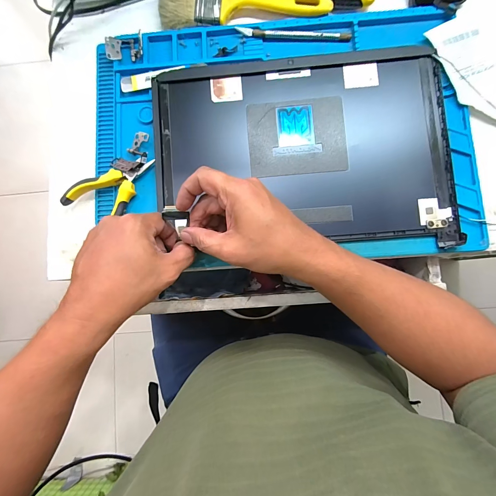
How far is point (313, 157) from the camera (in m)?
0.34
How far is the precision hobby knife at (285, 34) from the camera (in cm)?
36.3
